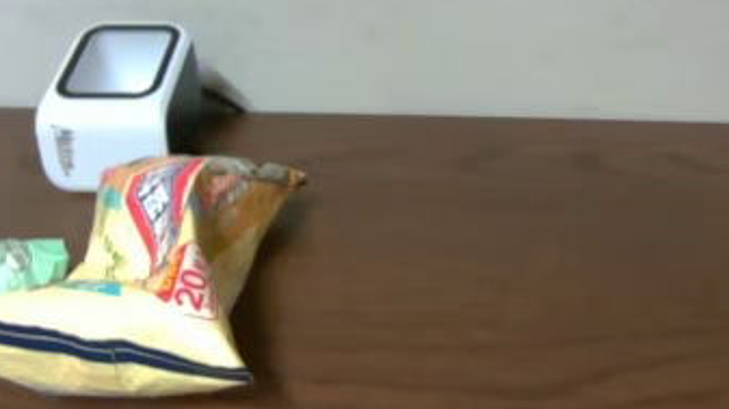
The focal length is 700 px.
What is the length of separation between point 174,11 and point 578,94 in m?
0.345

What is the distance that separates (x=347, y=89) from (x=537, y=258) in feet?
0.883

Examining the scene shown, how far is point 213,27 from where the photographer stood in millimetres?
608

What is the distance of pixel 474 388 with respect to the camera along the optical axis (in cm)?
32.8

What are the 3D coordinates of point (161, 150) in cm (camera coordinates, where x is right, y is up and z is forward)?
(-13.5, 3.6, 49.7)

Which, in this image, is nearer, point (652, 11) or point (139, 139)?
point (139, 139)

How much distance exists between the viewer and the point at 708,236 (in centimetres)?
42.7

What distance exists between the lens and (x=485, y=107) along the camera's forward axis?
0.610 m

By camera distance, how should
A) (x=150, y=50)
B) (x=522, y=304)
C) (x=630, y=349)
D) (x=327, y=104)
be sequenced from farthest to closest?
(x=327, y=104), (x=150, y=50), (x=522, y=304), (x=630, y=349)

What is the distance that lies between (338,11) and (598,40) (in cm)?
21.5

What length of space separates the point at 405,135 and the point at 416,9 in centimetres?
10.2

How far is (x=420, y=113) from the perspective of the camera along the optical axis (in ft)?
2.037

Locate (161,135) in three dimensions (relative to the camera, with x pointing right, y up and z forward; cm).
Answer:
(-13.4, 4.6, 49.3)

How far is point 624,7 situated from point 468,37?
128 mm

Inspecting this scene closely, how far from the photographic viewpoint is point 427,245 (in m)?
0.436

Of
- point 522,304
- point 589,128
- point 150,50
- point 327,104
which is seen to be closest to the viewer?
point 522,304

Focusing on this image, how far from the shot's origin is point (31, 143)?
0.597m

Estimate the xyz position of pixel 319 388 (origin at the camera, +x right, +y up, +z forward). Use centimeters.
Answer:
(-2.1, -8.8, 33.6)

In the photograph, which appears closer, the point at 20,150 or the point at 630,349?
the point at 630,349

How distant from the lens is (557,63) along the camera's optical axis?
58.1 cm

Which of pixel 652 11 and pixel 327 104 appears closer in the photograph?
pixel 652 11

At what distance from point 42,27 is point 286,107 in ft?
0.689

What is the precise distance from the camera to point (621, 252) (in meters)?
0.418
